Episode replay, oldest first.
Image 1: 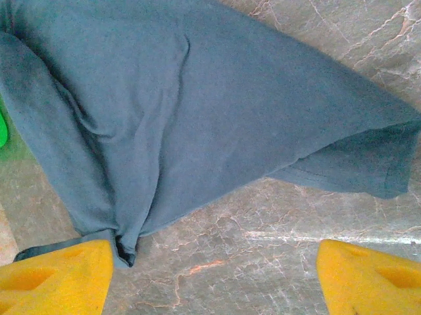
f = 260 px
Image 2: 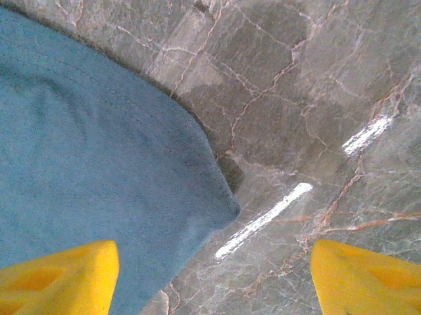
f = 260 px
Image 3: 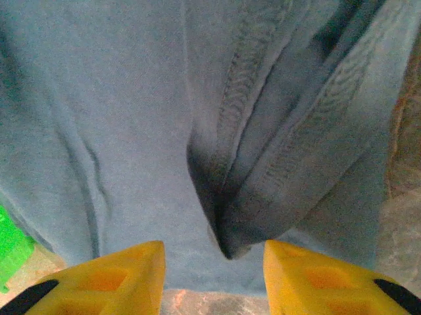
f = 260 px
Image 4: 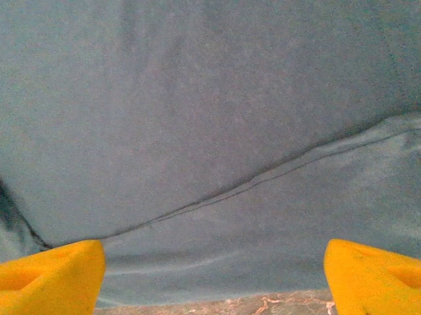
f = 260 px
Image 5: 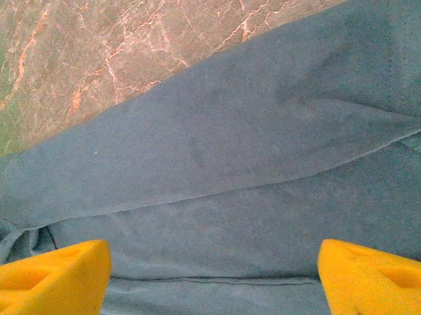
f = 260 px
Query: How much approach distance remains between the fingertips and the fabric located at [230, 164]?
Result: Close to 10 cm.
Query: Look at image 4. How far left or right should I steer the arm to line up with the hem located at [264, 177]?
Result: 4 cm to the right, approximately.
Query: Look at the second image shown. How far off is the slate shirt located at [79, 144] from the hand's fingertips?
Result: Approximately 9 cm.
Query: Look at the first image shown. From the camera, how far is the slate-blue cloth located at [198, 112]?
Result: Estimated at 22 cm.
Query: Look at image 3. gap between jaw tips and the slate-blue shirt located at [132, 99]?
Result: The fingertips are 7 cm from the slate-blue shirt located at [132, 99].
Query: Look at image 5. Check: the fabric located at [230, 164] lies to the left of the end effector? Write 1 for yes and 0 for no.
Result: 0
